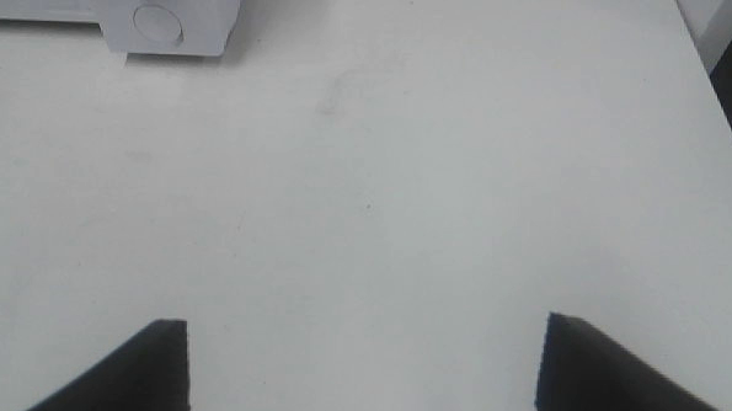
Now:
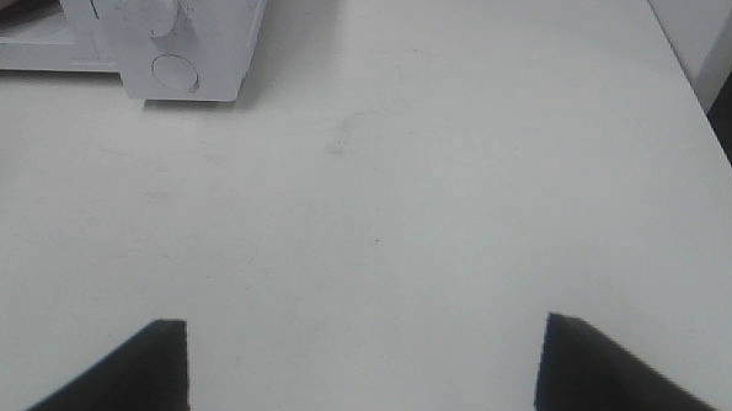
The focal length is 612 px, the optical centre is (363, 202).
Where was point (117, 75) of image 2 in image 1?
[97, 26]
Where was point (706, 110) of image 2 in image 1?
[710, 71]
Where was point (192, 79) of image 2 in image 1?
[176, 31]
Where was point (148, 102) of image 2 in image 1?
[130, 56]
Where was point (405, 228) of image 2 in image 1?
[398, 192]
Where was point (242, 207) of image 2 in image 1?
[230, 168]
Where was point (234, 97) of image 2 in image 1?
[220, 52]
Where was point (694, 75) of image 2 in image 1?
[699, 34]
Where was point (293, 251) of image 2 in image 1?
[282, 215]
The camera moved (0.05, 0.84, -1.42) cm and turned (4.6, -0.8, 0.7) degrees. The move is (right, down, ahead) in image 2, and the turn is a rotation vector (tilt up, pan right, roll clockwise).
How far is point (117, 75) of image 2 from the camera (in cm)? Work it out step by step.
Match in image 1: (97, 26)
Lens distortion: small
With the camera's turn undone = (97, 26) rotated by (-4.6, 0.8, -0.7) degrees = (110, 82)
Parallax in x = 110 - 117 = -7 px, too small to triangulate
Estimated depth: about 56.9 cm
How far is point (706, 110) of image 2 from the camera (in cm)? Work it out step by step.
Match in image 1: (710, 71)
Lens distortion: small
With the camera's turn undone = (710, 71) rotated by (-4.6, 0.8, -0.7) degrees = (715, 117)
Parallax in x = 715 - 706 = 9 px, too small to triangulate
Estimated depth: about 59.5 cm
